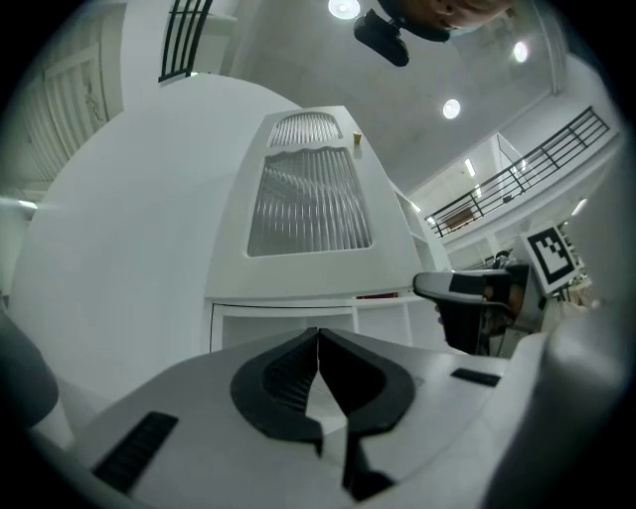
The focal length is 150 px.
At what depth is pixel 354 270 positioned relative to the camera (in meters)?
0.178

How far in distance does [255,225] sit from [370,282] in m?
0.183

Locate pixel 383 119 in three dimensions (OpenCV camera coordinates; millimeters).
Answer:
(1925, -3946, 3330)

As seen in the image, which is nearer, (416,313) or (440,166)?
(416,313)

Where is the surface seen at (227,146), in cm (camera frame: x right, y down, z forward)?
(-47.9, -56.9, 62.4)

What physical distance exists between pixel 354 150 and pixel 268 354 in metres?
0.341

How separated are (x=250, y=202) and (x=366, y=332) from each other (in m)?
0.674

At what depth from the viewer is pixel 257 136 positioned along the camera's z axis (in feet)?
1.082

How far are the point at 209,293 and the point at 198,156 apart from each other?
0.730 metres

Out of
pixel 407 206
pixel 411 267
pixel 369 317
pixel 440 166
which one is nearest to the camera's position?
pixel 411 267

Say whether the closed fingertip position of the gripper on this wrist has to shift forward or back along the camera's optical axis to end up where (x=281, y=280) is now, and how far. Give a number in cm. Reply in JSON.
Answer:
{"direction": "forward", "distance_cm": 6.8}

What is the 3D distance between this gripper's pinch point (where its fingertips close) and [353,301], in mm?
239

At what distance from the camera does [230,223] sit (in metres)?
0.223

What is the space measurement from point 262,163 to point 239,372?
337 millimetres

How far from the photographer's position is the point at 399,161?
449.1 centimetres

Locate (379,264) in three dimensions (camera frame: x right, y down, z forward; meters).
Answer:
(0.076, 0.014, 0.179)

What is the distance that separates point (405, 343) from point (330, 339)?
3.151 feet

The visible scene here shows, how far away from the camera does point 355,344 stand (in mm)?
80

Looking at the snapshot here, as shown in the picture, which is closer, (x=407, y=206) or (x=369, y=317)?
(x=369, y=317)

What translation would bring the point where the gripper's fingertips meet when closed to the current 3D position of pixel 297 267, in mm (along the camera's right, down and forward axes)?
(-32, -36, 72)

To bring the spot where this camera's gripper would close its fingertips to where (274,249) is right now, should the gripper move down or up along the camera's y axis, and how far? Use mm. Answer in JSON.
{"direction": "up", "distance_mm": 60}

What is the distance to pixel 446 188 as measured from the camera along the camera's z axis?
474.2cm

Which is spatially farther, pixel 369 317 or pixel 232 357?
pixel 369 317

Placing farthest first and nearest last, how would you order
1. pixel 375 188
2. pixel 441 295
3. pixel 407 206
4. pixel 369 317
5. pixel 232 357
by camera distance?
pixel 407 206
pixel 369 317
pixel 375 188
pixel 441 295
pixel 232 357

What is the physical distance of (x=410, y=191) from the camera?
5.370 metres

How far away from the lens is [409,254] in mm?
181

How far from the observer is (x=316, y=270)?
0.178 meters
